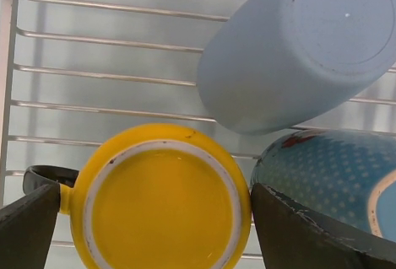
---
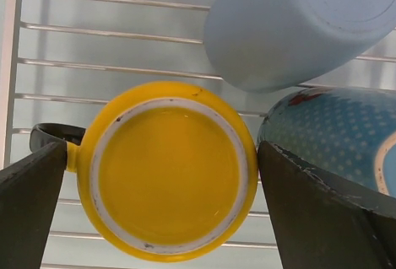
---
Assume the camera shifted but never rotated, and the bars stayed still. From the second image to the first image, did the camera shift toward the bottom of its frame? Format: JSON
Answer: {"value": "no"}
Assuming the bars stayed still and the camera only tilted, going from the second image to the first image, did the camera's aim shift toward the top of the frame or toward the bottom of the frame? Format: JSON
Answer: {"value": "toward the top of the frame"}
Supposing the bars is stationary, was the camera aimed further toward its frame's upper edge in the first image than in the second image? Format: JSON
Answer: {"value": "yes"}
